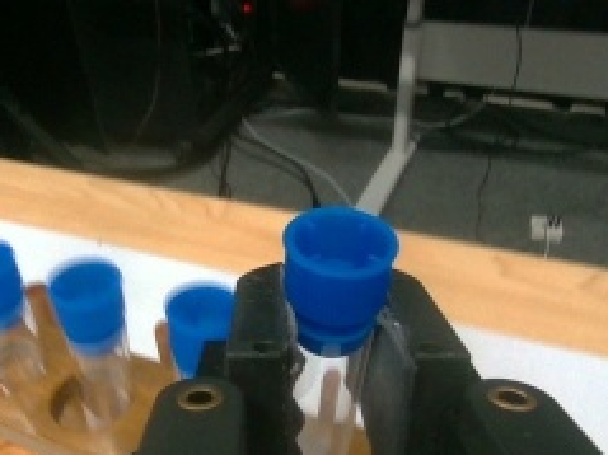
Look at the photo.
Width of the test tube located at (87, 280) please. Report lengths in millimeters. 14 millimeters, roughly.
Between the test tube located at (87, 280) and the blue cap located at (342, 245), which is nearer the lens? The blue cap is the nearer one.
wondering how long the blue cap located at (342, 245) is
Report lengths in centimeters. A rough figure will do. Around 2 centimeters, longest side.
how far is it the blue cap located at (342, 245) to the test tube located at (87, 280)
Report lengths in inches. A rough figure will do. Roughly 3 inches.
